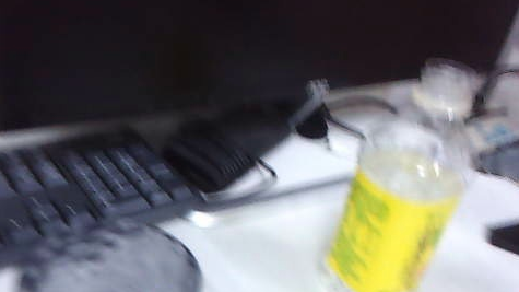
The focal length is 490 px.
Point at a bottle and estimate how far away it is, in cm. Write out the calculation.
Location: (411, 178)
Endpoints: (356, 173), (455, 206)
Span in pixels = sqrt((455 - 356)^2 + (206 - 173)^2) = 104 px
Actual span: about 6.1 cm
Distance from the camera = focal length * actual span / span in pixels = 490 * 6.1 / 104 = 28.7 cm
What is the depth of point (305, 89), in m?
0.445
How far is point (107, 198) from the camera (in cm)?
37.3
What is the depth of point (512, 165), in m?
0.265
